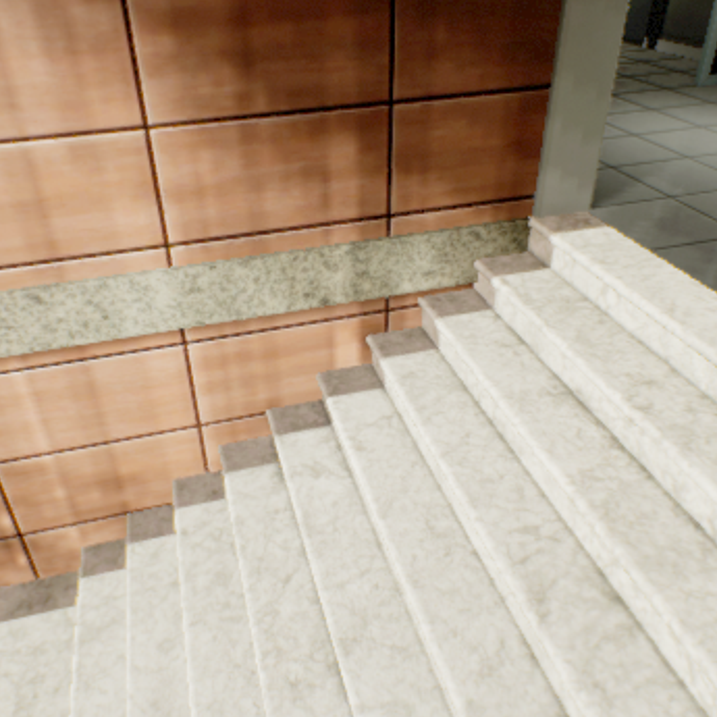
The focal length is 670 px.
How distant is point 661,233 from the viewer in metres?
3.08

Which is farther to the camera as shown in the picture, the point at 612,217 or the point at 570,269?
the point at 612,217

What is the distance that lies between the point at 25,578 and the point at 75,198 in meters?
2.21

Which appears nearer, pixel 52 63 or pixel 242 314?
pixel 52 63

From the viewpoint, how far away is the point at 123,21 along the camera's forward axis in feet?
7.57

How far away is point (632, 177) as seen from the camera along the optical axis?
12.1 ft

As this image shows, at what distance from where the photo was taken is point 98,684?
9.65 feet

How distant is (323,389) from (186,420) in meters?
0.72

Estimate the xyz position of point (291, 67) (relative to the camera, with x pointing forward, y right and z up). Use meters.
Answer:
(2.56, -0.27, 1.14)

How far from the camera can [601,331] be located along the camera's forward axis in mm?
2722

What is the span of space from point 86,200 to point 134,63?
57 centimetres

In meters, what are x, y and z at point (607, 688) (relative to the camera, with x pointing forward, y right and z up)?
(1.87, 0.67, -0.89)

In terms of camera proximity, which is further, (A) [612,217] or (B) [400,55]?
(A) [612,217]

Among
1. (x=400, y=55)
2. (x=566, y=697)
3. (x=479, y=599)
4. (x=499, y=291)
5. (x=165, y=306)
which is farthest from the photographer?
(x=499, y=291)

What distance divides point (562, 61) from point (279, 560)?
2.45 meters

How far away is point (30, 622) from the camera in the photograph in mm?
3388

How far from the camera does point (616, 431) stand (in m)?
2.45

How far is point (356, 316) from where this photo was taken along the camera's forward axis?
3287 millimetres

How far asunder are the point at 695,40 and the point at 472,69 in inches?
186

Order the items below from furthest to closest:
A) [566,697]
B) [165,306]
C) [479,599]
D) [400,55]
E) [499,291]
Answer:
[499,291] > [165,306] > [400,55] > [479,599] > [566,697]

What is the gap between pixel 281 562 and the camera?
9.36 feet

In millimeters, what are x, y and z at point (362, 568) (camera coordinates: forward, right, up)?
(2619, 7, -813)

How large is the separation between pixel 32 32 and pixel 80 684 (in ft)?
8.84
